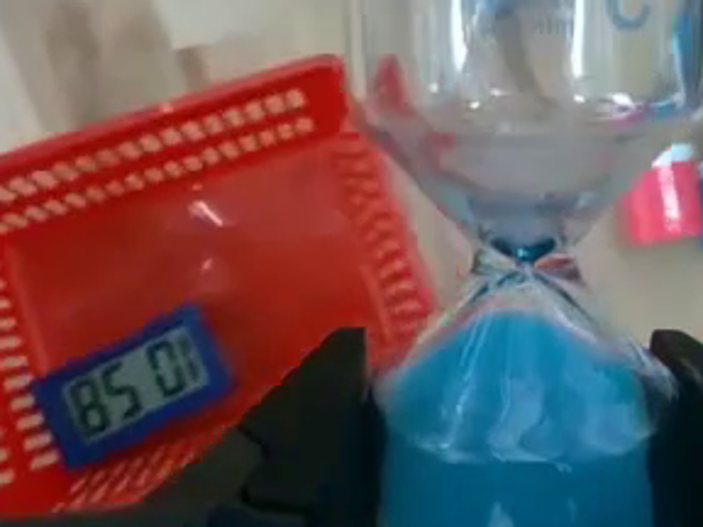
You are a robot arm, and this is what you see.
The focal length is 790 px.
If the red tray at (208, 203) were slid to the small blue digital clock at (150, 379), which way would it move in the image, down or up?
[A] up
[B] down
B
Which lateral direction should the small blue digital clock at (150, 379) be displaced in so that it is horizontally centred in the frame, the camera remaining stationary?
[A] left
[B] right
B
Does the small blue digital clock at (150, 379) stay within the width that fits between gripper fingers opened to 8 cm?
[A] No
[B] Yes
B
